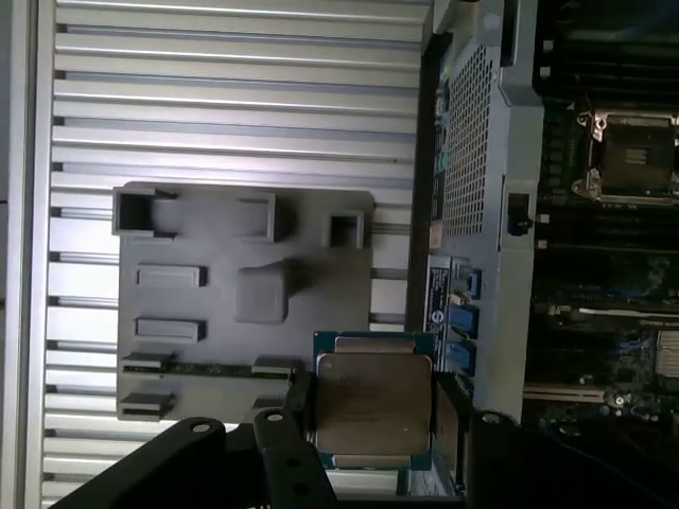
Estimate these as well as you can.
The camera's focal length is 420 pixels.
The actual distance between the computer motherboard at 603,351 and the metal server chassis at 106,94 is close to 48.0 cm.
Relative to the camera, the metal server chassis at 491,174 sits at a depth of 21.1 cm.
